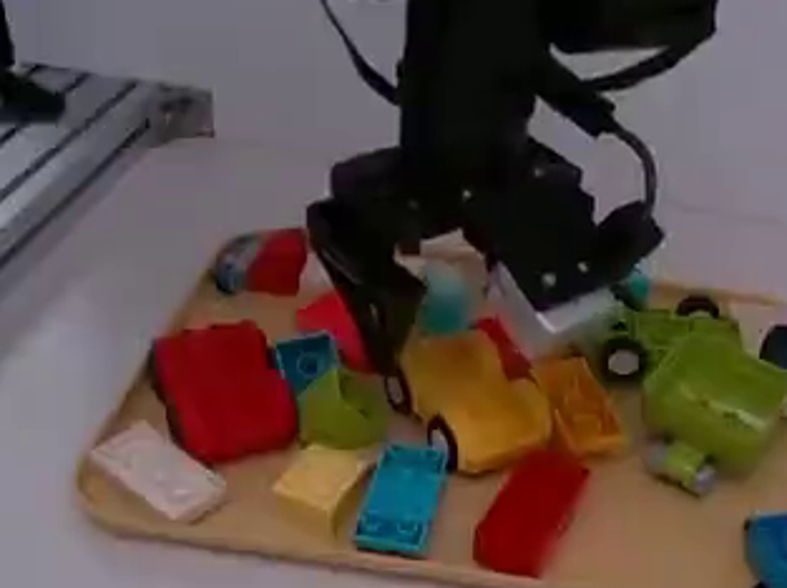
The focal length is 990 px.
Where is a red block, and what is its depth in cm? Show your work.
Position in the image: (524, 521)
Endpoints: (498, 494), (564, 532)
Size in the image = √((564 - 498)² + (532 - 494)²) = 76 px
Physical size ≈ 3.5 cm
Depth = focal length × physical size / size in the image = 990 × 3.5 / 76 = 45.6 cm
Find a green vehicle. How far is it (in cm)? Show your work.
Position in the image: (715, 400)
Endpoints: (646, 380), (768, 444)
Size in the image = √((768 - 646)² + (444 - 380)²) = 138 px
Physical size ≈ 6.8 cm
Depth = focal length × physical size / size in the image = 990 × 6.8 / 138 = 48.8 cm
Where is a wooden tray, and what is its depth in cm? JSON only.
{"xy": [654, 551], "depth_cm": 47.1}
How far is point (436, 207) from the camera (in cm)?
42.5
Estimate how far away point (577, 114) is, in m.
0.438
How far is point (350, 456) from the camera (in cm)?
48.6
